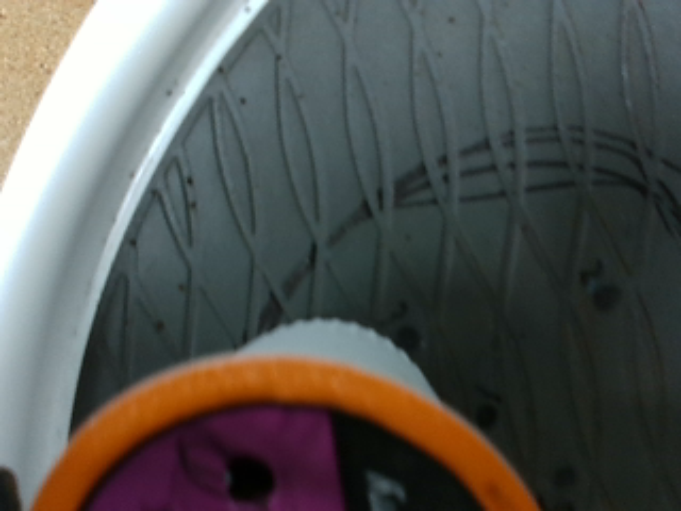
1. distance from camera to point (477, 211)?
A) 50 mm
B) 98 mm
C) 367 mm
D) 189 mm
B)
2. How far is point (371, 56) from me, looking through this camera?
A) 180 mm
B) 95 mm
B)
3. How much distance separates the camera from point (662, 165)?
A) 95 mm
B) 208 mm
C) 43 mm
A)
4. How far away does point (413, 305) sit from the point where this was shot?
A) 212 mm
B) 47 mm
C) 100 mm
C)
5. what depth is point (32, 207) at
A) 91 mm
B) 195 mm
A)
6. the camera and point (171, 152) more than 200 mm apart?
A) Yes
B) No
B)
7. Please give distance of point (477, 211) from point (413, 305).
17 mm
